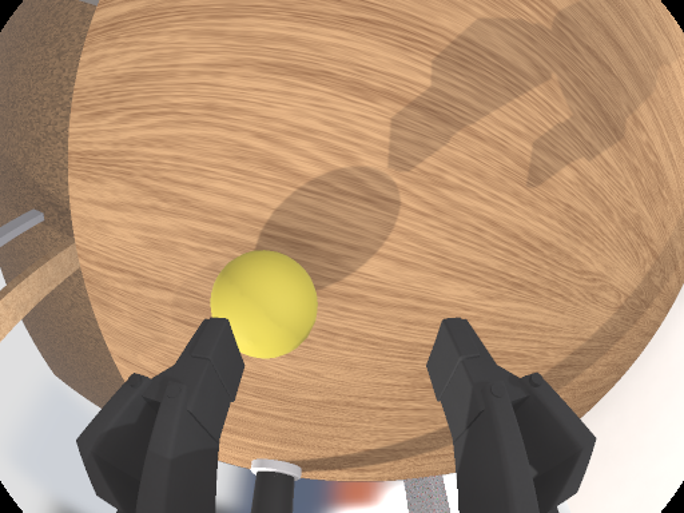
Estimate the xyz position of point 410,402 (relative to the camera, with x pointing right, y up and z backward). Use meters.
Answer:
(0.071, -0.151, -0.227)

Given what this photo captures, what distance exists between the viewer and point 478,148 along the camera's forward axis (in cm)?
11.9

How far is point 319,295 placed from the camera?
0.160m

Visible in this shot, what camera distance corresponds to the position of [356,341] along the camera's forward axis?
180 millimetres

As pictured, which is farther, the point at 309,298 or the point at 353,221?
the point at 353,221

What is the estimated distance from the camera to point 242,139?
0.116m

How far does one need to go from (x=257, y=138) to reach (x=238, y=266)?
0.215ft

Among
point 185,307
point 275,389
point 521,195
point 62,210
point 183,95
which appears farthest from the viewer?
point 62,210

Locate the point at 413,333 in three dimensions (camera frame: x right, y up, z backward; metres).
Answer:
(0.053, -0.057, -0.178)

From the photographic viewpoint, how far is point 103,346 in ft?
5.139

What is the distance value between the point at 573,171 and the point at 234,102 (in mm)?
222

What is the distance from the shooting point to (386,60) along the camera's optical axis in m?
0.099

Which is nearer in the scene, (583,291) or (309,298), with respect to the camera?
(309,298)

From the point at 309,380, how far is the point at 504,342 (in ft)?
0.591

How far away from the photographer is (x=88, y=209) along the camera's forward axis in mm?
124

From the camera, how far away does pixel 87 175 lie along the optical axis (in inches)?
4.45

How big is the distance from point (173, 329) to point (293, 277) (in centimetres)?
14.5

